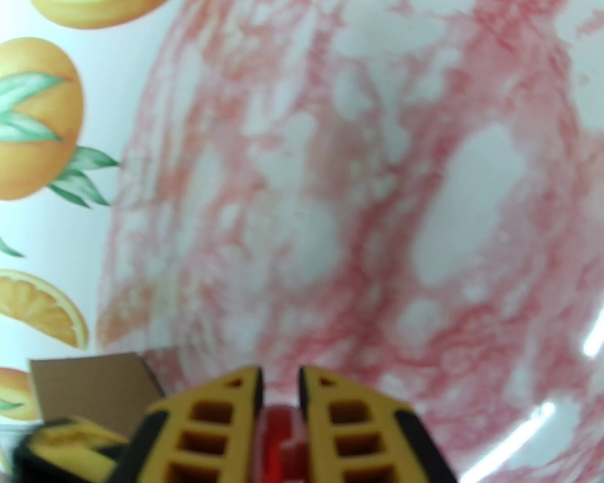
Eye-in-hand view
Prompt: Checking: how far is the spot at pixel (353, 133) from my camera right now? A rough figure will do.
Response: Around 17 centimeters

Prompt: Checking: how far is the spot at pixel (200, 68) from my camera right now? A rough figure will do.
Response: Around 30 centimeters

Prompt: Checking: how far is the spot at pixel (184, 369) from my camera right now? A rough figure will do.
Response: Around 28 centimeters

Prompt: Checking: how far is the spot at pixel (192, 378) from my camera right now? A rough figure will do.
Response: Around 27 centimeters

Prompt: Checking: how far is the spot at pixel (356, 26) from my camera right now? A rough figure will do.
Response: Around 17 centimeters

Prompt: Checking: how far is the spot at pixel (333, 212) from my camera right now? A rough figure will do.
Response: Around 18 centimeters

